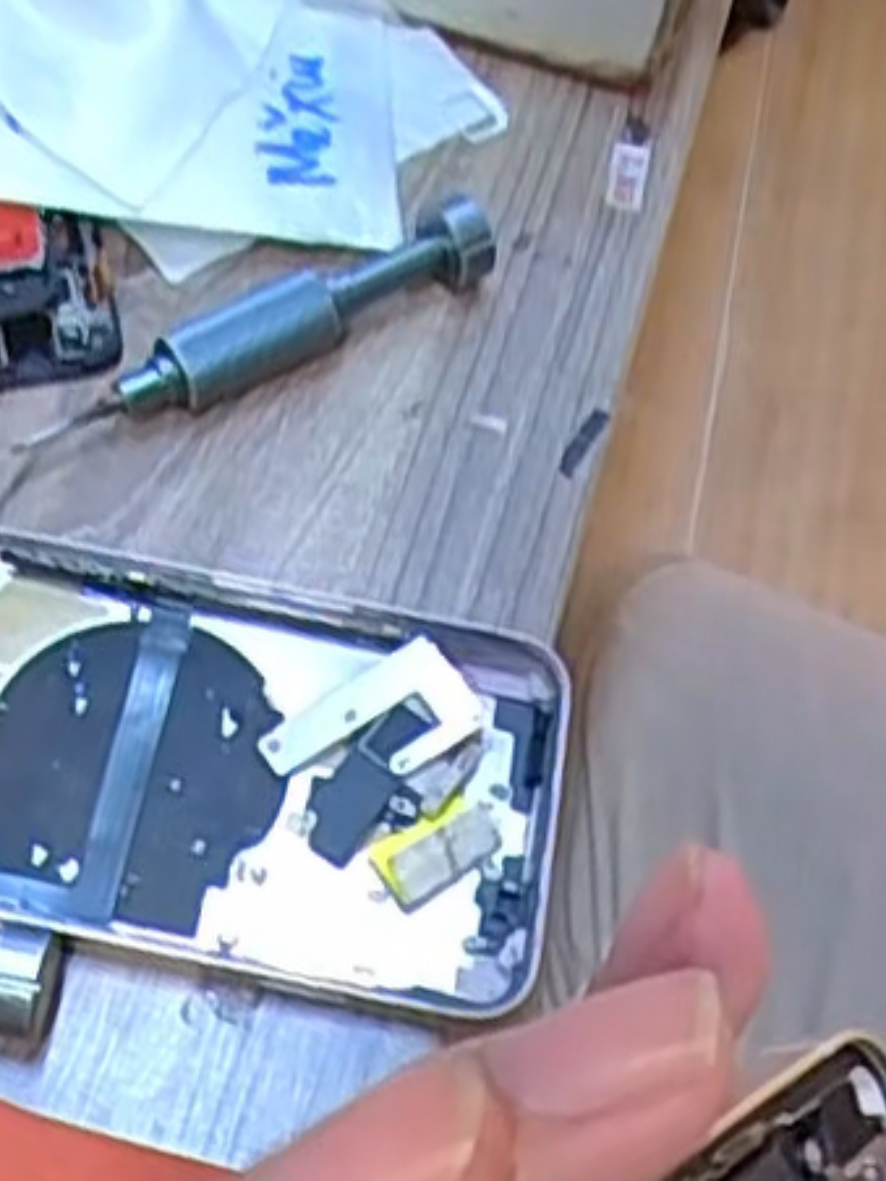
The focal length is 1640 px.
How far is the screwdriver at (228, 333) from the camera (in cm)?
32.8
